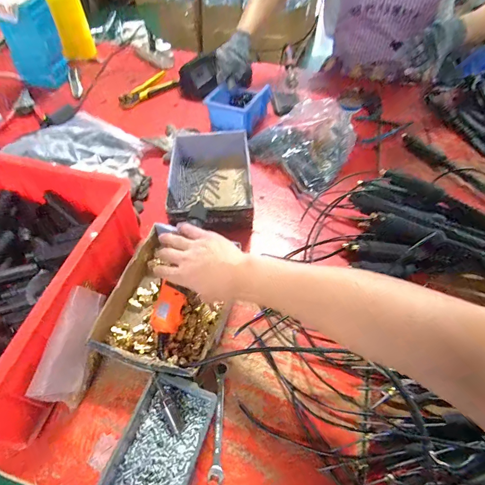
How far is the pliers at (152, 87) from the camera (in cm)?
90.7
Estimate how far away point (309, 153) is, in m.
0.658
